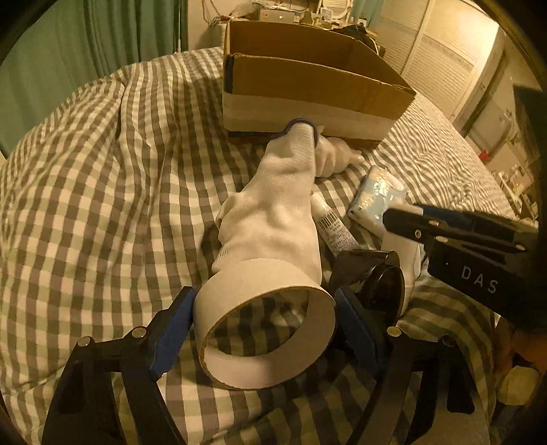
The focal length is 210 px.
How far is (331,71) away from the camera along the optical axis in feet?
0.458

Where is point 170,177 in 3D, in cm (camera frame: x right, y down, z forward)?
(-9.1, -5.3, 17.8)

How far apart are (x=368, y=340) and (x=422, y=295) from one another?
13.9 centimetres

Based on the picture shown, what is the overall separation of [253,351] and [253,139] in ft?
0.659

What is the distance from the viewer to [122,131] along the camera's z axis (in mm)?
160

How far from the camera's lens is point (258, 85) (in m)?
0.148

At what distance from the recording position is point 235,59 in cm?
11.8

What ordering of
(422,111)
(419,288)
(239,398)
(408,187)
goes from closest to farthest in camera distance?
(239,398), (419,288), (408,187), (422,111)

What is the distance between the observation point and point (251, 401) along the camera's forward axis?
0.369 feet

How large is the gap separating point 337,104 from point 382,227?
0.130 m

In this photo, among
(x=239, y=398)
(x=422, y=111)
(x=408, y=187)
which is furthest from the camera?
(x=422, y=111)

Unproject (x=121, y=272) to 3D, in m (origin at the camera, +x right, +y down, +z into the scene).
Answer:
(-0.119, 0.032, 0.140)

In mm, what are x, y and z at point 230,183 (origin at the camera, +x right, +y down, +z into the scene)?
(-33, -46, 188)

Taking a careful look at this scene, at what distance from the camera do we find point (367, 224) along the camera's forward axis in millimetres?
184

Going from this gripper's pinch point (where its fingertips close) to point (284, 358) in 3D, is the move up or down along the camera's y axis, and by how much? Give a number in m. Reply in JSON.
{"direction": "down", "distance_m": 0.053}

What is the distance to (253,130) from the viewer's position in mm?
200

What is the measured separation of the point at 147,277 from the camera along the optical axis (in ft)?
0.483

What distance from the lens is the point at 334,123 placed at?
19.9 centimetres

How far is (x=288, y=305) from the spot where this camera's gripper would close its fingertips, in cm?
2.9

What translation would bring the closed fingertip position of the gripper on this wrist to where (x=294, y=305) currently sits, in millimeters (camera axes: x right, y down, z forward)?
(21, 18, 16)

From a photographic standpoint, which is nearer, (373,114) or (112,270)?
(112,270)

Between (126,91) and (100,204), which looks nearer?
(100,204)

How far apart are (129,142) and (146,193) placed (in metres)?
0.062

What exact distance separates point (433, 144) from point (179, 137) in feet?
1.486

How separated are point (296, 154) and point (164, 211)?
11.9cm

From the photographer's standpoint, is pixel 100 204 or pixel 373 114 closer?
pixel 100 204

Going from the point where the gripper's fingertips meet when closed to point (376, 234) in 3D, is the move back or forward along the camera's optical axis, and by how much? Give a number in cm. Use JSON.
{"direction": "forward", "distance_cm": 5.4}
